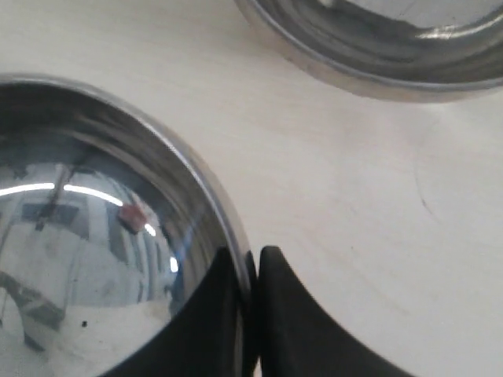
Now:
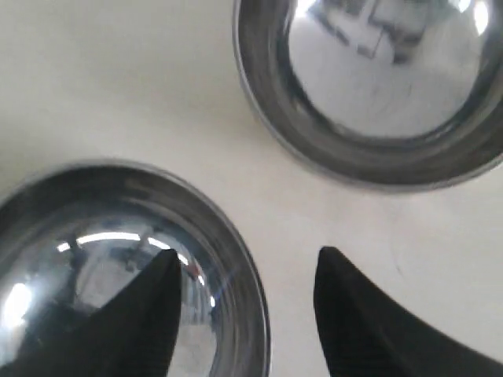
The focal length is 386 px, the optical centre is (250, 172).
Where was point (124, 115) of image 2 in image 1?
[70, 20]
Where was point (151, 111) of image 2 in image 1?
[105, 13]
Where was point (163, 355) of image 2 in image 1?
on the gripper
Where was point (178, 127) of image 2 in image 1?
[142, 35]
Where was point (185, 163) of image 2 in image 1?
[153, 83]
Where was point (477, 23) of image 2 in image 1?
out of view
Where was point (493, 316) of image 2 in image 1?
out of view
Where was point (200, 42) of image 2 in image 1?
out of view
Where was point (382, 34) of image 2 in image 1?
out of view
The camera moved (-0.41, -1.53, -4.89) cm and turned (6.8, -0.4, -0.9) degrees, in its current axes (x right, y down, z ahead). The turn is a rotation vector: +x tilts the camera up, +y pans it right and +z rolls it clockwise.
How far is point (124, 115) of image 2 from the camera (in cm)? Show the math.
Match in image 1: (70, 20)
Lens distortion: small
Without the rotation = (70, 20) rotated by (-6.8, 0.4, 0.9) degrees = (82, 69)
Parallax in y = 69 - 115 = -46 px
Pixels from centre = 69 - 172 = -103 px
Depth = (focal length · move down - pixels from centre · move ahead) / parallax = (386 · (-1.53) - (-103) · (-4.89)) / (-46) = (-590.58 - 503.67) / (-46) = -1094.25 / (-46) = 23.8 cm
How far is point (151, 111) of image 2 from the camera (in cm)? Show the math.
Match in image 1: (105, 13)
Lens distortion: small
Without the rotation = (105, 13) rotated by (-6.8, 0.4, 0.9) degrees = (116, 63)
Parallax in y = 63 - 111 = -48 px
Pixels from centre = 63 - 172 = -109 px
Depth = (focal length · move down - pixels from centre · move ahead) / parallax = (386 · (-1.53) - (-109) · (-4.89)) / (-48) = (-590.58 - 533.01) / (-48) = -1123.59 / (-48) = 23.4 cm
